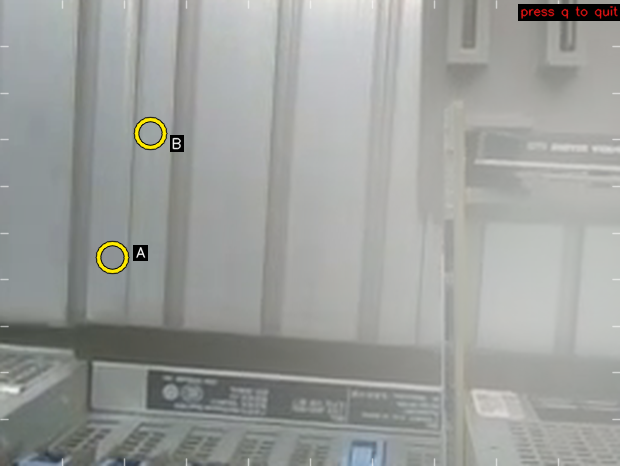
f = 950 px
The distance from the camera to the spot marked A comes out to 388 millimeters.
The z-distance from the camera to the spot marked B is 383 millimeters.
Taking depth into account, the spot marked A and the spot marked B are 52 millimeters apart.
